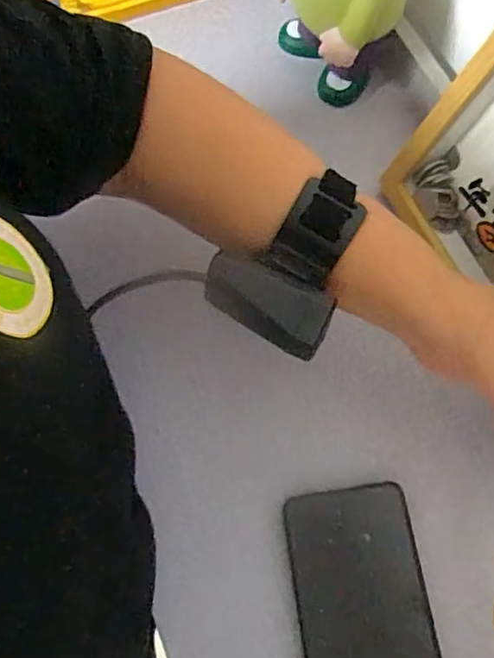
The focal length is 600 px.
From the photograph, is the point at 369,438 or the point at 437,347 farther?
the point at 369,438

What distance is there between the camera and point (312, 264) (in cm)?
31.6

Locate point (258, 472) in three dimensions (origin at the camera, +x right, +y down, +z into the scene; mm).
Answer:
(8, 93, 403)

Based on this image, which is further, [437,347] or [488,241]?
[488,241]

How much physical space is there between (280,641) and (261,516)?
0.070 m

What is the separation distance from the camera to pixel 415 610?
1.188 feet

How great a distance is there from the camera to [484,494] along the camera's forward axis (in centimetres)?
40.1

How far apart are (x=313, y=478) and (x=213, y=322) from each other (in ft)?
0.408

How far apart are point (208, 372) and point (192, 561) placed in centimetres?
11.9

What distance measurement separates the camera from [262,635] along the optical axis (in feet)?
1.226

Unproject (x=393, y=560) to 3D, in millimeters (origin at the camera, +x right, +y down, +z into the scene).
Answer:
(88, 138, 369)

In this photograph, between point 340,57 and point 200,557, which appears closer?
point 200,557

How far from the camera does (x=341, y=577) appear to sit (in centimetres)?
37.3

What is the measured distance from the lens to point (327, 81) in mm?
489

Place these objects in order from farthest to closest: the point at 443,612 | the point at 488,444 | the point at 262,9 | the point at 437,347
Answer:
the point at 262,9, the point at 488,444, the point at 443,612, the point at 437,347

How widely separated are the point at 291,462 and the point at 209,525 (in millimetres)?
65

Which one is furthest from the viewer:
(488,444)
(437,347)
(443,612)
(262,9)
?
(262,9)

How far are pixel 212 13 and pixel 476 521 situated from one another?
0.478 meters

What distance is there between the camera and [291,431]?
41.2 cm

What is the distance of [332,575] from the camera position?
14.73 inches

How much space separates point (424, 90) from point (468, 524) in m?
0.324

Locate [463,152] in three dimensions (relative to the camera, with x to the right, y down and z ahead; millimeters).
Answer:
(156, -128, 419)

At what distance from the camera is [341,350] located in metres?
0.424
